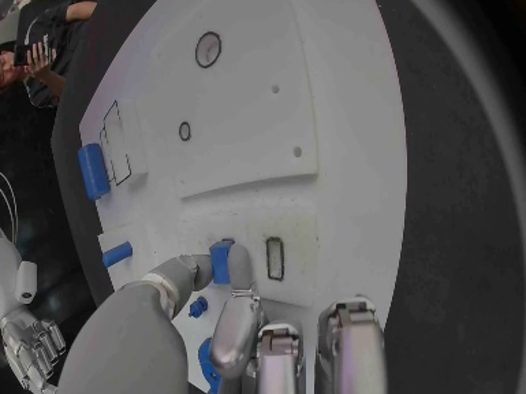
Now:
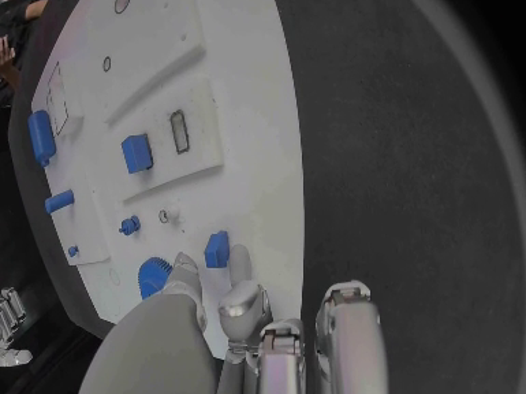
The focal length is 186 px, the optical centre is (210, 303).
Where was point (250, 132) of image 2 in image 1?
[346, 286]
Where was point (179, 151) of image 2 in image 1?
[271, 276]
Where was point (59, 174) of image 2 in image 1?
[114, 217]
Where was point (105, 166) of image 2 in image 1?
[174, 238]
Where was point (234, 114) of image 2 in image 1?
[335, 263]
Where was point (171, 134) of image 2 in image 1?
[264, 256]
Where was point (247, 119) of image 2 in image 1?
[347, 274]
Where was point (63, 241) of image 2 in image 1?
[113, 278]
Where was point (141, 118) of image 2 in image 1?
[229, 221]
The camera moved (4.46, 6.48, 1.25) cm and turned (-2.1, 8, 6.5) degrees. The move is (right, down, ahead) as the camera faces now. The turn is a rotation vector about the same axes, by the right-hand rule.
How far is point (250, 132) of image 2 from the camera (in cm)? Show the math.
Same point in image 1: (346, 286)
Lens distortion: too large to triangulate
Estimated depth ≈ 9.7 cm
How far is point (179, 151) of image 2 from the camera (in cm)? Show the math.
Same point in image 1: (271, 276)
Lens distortion: too large to triangulate
Estimated depth ≈ 11.6 cm
